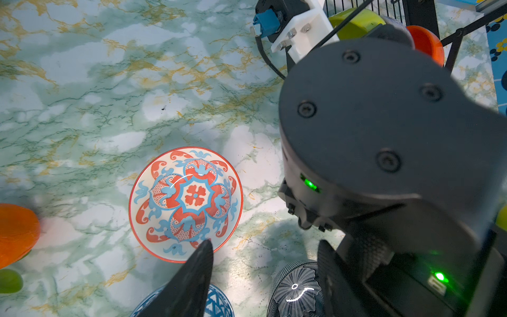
Tell me the sideways offset of the plain orange round plastic bowl at (428,44) relative to the end effector. Use metres. Tell me briefly. -> It's 0.235 metres to the right.
From the tips of the fingers, how far forward along the approach axis is the plain orange round plastic bowl at (428,44)? Use metres. Tell me briefly. -> 0.222 metres ahead.
What's the gripper-frame vertical offset between the gripper's line and the plain orange round plastic bowl at (428,44)? Use metres. Tell me briefly. -> Offset is 0.099 metres up.
